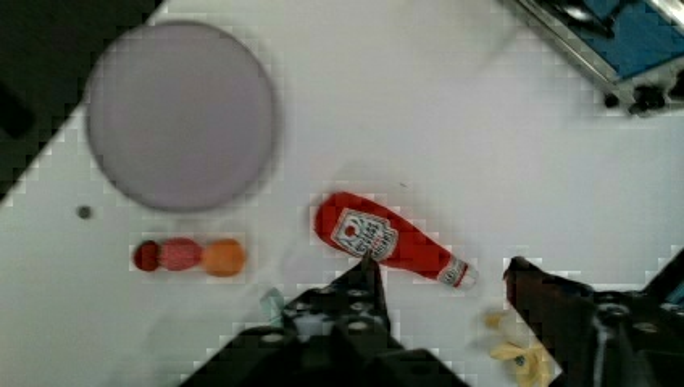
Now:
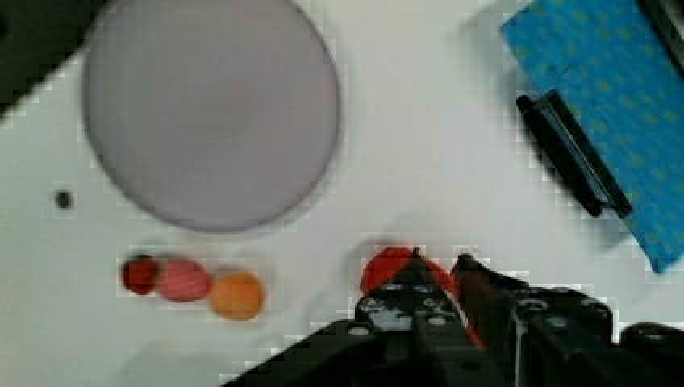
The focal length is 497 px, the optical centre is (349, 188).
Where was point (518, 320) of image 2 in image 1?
on the gripper
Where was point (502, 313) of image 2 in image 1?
on the gripper
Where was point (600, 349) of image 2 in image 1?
on the gripper
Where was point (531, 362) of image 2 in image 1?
on the gripper
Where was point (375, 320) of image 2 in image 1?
on the gripper
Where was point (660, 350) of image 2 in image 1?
on the gripper
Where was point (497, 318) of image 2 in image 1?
on the gripper
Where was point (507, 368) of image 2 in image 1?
on the gripper
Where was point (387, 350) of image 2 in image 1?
on the gripper
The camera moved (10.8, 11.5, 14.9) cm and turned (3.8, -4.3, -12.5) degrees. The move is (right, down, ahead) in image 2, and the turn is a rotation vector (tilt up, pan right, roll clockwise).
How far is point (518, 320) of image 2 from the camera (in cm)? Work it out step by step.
In image 1: it moves with the camera, so can't triangulate
Depth ≈ 11.9 cm
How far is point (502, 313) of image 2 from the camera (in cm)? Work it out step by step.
In image 1: it moves with the camera, so can't triangulate
Depth ≈ 12.5 cm
